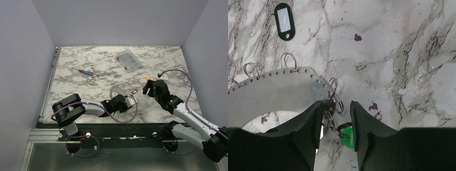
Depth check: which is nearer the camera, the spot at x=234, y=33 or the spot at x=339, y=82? The spot at x=339, y=82.
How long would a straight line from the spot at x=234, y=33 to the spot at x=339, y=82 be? 165 mm.
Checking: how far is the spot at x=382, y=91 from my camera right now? 149 mm.
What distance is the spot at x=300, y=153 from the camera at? 76 mm.
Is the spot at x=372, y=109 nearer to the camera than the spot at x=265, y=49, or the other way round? The spot at x=372, y=109.
